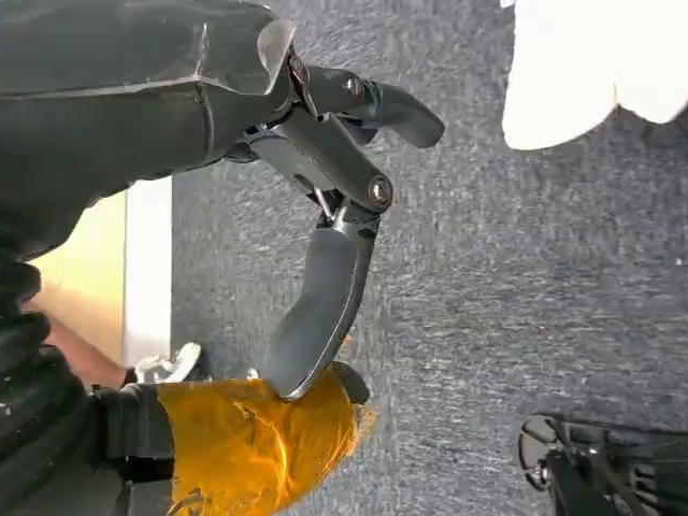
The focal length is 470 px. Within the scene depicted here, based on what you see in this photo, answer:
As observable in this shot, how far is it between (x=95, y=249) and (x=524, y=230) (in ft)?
3.95

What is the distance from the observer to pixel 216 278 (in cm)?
121.3

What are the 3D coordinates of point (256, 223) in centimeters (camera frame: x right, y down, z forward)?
(-20.3, -8.1, 109.9)

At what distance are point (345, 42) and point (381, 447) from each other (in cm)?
72.8

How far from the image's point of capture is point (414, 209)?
2.424ft

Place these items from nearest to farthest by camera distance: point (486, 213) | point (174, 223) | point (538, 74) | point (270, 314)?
1. point (538, 74)
2. point (486, 213)
3. point (270, 314)
4. point (174, 223)

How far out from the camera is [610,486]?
1.572ft

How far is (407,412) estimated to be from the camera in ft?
2.40

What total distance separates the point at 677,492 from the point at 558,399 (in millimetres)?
144

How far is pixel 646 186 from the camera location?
1.657 ft

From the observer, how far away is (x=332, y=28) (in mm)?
898

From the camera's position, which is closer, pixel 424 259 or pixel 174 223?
pixel 424 259

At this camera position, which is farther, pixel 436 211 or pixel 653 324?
pixel 436 211

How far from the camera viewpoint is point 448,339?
0.68 meters

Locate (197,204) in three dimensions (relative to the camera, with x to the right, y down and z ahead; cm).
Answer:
(-40.6, -14.8, 130.8)

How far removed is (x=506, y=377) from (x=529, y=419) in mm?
58

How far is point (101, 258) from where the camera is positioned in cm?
136.2

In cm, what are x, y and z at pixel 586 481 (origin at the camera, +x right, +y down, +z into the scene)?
(25.4, 23.3, 47.6)

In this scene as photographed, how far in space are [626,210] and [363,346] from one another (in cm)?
45.1

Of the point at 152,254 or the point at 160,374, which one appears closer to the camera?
the point at 160,374

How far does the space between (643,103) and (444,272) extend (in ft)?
1.24

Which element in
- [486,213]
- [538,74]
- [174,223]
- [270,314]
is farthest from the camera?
[174,223]

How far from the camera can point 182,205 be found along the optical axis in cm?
137.1
